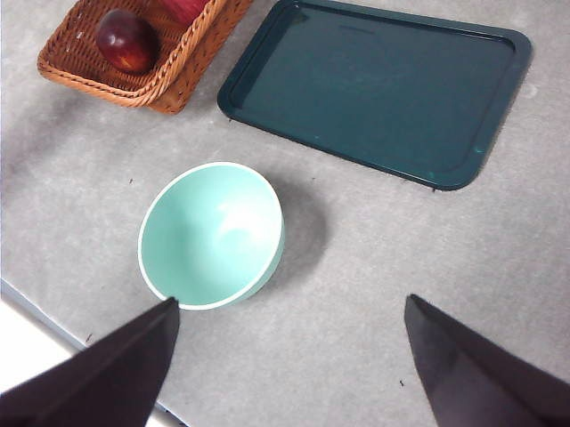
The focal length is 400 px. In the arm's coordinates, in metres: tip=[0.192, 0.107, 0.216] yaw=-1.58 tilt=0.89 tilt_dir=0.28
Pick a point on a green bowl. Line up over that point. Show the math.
Green bowl: at (212, 235)
Where the gripper would land: (378, 371)
Gap right in the image ≈ -0.140 m
Gap up in the image ≈ 0.118 m
Image right, in the arm's axes = (cos(yaw), sin(yaw)) = (cos(-1.58), sin(-1.58)) = (-0.009, -1.000)
Image up, in the arm's axes = (-sin(yaw), cos(yaw)) = (1.000, -0.009)
Move = gap right · image right + gap up · image up = -0.140 · (-0.009, -1.000) + 0.118 · (1.000, -0.009) = (0.119, 0.139) m
New position = tip + move = (0.192, 0.107) + (0.119, 0.139) = (0.311, 0.246) m
Distance to move = √(0.119² + 0.139²) = 0.183 m
Lined up before the move (within 0.02 m)? 0.183 ≥ 0.02, so no
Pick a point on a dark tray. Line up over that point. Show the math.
Dark tray: at (378, 89)
Where the gripper would land: (378, 371)
Gap right in the image ≈ 0.023 m
Gap up in the image ≈ 0.244 m
Image right, in the arm's axes = (cos(yaw), sin(yaw)) = (cos(-1.58), sin(-1.58)) = (-0.009, -1.000)
Image up, in the arm's axes = (-sin(yaw), cos(yaw)) = (1.000, -0.009)
Move = gap right · image right + gap up · image up = 0.023 · (-0.009, -1.000) + 0.244 · (1.000, -0.009) = (0.244, -0.025) m
New position = tip + move = (0.192, 0.107) + (0.244, -0.025) = (0.436, 0.082) m
Distance to move = √(0.244² + (-0.025)²) = 0.245 m
Lined up before the move (within 0.02 m)? 0.245 ≥ 0.02, so no
